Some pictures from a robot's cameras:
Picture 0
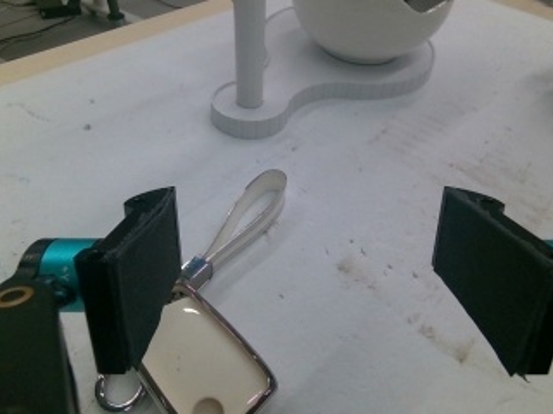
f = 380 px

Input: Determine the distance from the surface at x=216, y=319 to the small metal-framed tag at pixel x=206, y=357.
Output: 1.6 cm
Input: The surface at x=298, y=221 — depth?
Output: 22.5 cm
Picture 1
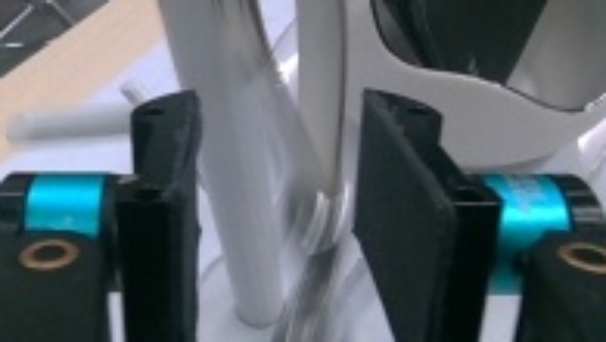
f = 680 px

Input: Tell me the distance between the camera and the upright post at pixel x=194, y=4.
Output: 14.5 cm
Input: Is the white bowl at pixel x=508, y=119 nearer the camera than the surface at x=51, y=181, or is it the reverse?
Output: the surface at x=51, y=181
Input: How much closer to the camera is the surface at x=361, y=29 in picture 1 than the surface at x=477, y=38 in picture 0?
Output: 16.8 cm
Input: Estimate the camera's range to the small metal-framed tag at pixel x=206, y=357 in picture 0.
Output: 15.5 cm
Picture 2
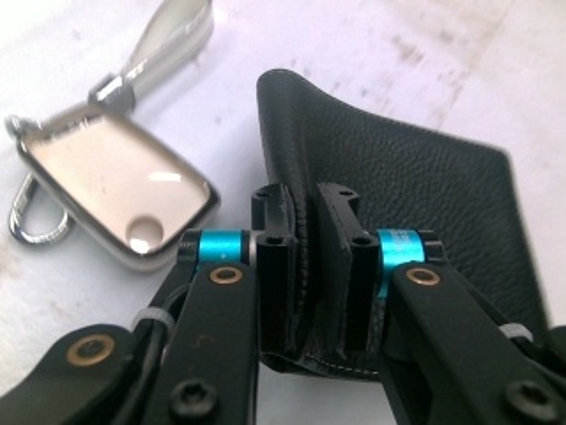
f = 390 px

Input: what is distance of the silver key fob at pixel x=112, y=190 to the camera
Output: 13.1 cm
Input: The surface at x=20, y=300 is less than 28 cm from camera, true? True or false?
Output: true
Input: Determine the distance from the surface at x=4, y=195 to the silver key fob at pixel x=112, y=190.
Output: 4.7 cm
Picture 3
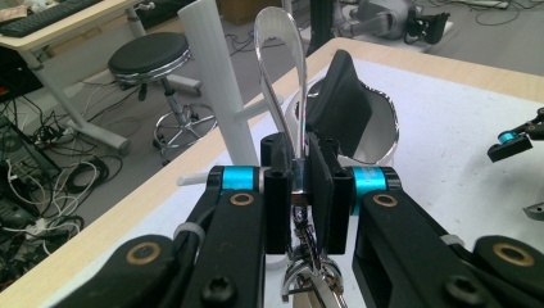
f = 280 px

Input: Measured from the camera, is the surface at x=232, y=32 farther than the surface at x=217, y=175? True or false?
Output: true
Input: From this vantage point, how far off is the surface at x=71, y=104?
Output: 147.2 cm
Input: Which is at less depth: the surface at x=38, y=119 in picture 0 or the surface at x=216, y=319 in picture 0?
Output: the surface at x=216, y=319 in picture 0
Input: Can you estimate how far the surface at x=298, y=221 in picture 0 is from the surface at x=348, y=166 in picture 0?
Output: 6.3 cm
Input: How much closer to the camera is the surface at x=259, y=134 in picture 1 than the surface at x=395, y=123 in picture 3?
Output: 13.7 cm
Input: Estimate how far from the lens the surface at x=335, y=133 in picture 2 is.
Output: 14.9 cm
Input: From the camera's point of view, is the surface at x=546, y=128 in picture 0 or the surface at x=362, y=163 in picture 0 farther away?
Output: the surface at x=546, y=128 in picture 0
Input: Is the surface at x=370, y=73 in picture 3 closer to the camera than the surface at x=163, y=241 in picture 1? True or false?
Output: false
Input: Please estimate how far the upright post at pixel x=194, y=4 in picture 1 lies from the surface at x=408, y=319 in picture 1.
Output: 8.4 cm
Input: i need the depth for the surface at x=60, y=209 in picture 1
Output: 8.1 cm
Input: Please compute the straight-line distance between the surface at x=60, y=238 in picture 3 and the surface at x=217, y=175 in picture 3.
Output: 137.8 cm
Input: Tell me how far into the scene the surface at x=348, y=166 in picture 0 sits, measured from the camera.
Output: 26.0 cm
